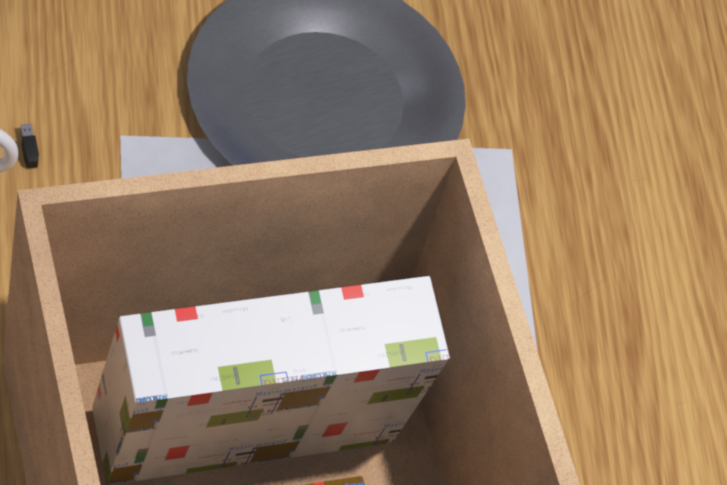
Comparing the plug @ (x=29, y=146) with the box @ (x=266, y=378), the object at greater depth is the plug.
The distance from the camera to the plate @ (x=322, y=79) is 186 cm.
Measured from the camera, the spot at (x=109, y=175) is 178 cm away.
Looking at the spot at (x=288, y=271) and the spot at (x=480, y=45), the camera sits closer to the spot at (x=288, y=271).
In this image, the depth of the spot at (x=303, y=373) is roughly 152 cm.
